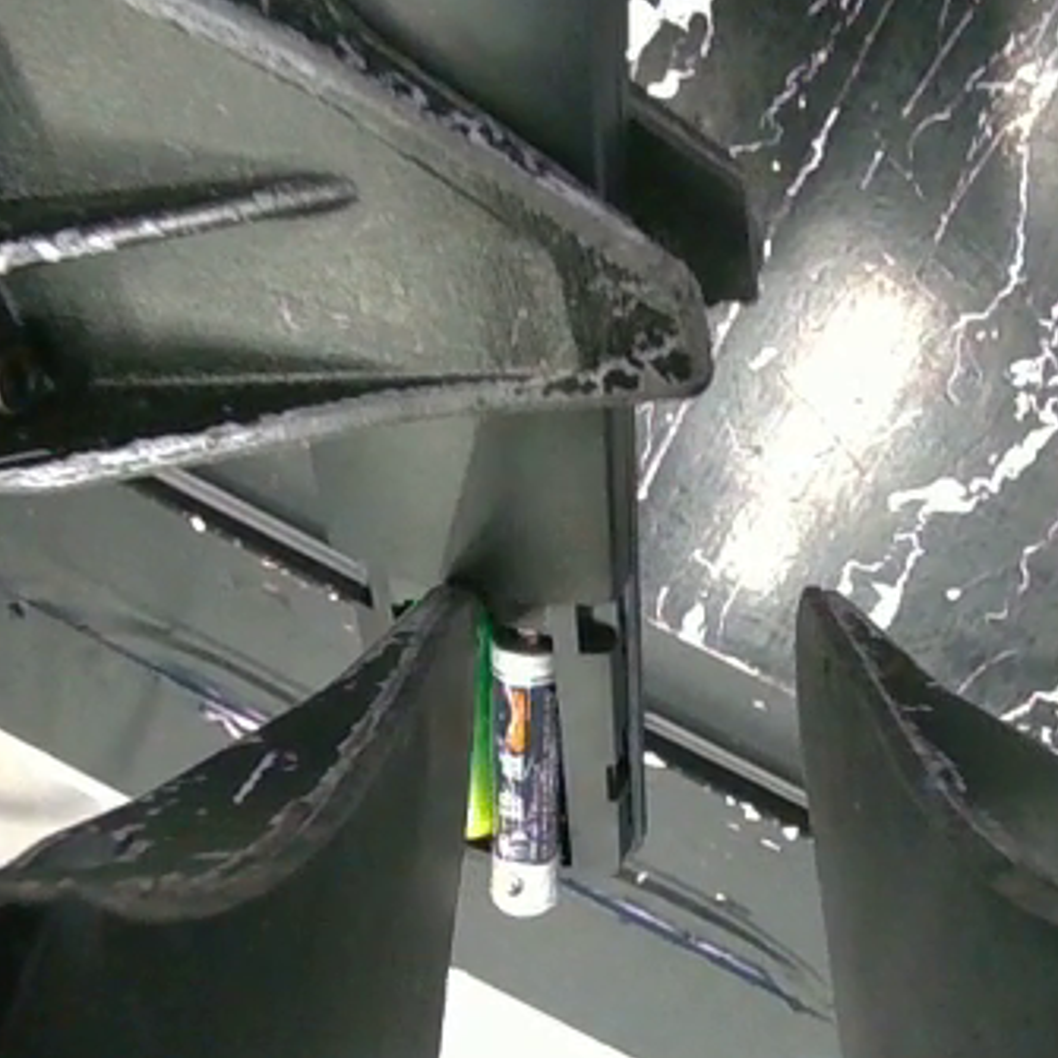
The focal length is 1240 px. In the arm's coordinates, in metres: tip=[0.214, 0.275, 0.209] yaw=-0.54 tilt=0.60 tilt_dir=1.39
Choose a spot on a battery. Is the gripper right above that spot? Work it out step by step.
Battery: pixel (522, 661)
Where the gripper would land: (644, 618)
Offset right in the picture ≈ -0.016 m
Offset up in the picture ≈ -0.006 m
Picture right, in the arm's axes = (cos(yaw), sin(yaw)) = (cos(-0.54), sin(-0.54)) = (0.858, -0.514)
Picture up, in the arm's axes = (-sin(yaw), cos(yaw)) = (0.514, 0.858)
Move = offset right · picture right + offset up · picture up = -0.016 · (0.858, -0.514) + (-0.006) · (0.514, 0.858) = (-0.017, 0.003) m
Target = tip + move = (0.214, 0.275) + (-0.017, 0.003) = (0.197, 0.278) m
Distance to move = √((-0.017)² + 0.003²) = 0.017 m
Lined up (within 0.02 m)? 0.017 < 0.02, so yes
